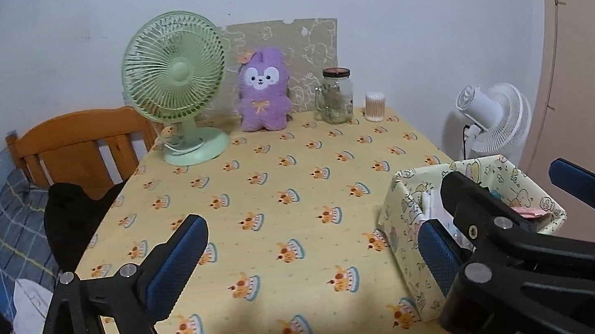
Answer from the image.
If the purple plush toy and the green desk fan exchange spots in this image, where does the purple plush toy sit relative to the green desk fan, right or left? left
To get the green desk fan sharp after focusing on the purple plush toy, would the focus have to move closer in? yes
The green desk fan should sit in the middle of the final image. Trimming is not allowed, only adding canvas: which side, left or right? left
